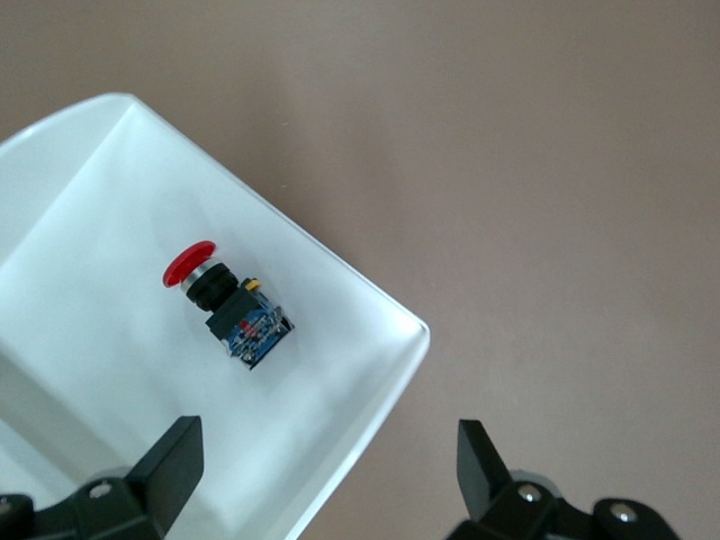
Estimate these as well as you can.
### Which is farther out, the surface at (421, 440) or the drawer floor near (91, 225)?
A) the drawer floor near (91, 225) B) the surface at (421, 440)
B

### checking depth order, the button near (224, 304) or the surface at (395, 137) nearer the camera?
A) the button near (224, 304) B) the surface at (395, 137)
A

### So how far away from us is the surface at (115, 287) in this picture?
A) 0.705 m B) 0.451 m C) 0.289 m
C

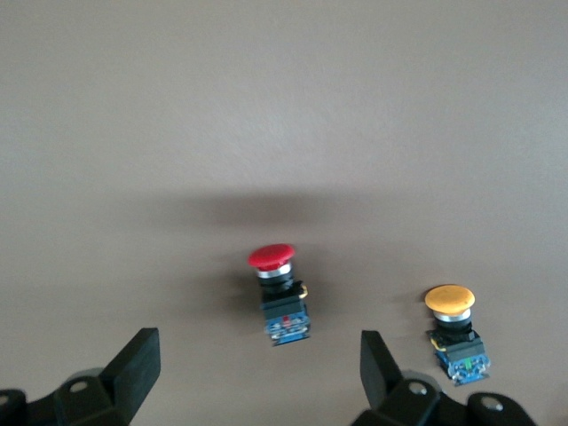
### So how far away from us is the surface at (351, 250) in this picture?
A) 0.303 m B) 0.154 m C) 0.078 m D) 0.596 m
A

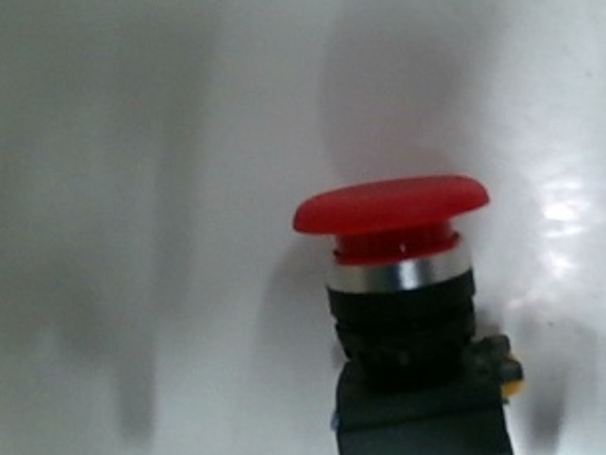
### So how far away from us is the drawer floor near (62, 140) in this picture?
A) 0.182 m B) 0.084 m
A

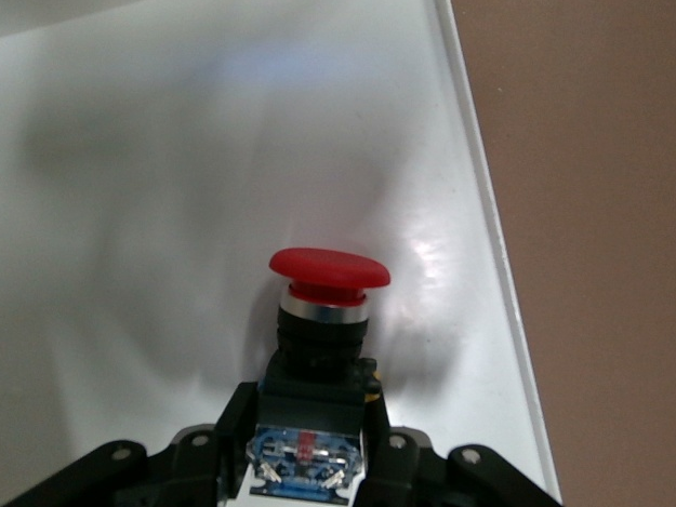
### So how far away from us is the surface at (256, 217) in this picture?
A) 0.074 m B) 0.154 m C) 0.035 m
B

